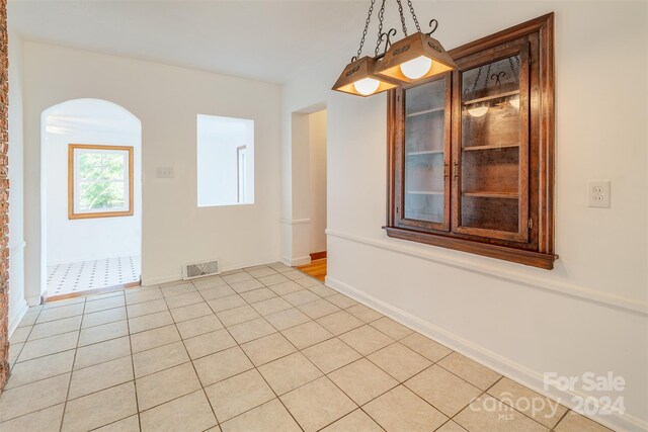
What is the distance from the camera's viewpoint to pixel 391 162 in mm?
2707

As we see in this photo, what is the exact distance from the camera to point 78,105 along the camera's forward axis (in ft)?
12.9

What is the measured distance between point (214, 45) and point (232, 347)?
2.95m

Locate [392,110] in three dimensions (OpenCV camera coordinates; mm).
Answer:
(587, -904, 2662)

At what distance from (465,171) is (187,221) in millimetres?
3300

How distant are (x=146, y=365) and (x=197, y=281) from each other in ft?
5.96

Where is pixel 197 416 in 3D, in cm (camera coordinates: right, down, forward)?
(-68, 108, 167)

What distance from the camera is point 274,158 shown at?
4.60m

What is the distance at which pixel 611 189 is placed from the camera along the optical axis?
155 cm

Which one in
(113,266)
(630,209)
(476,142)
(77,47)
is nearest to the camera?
(630,209)

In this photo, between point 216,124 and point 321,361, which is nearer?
point 321,361

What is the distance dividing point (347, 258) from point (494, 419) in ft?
6.40

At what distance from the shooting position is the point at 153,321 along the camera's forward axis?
111 inches

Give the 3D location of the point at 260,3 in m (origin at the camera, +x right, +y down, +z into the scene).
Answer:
(-0.51, -1.72, 2.51)

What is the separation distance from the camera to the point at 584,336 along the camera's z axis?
5.47ft

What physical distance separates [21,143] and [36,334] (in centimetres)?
181

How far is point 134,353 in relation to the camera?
2.28 m

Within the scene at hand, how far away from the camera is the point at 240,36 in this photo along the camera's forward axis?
3059 mm

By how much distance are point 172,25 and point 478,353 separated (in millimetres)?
3715

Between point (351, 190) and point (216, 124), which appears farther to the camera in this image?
point (216, 124)

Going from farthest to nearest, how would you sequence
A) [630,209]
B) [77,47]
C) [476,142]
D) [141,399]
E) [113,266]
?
1. [113,266]
2. [77,47]
3. [476,142]
4. [141,399]
5. [630,209]

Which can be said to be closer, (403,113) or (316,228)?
(403,113)

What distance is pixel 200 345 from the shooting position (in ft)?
7.85
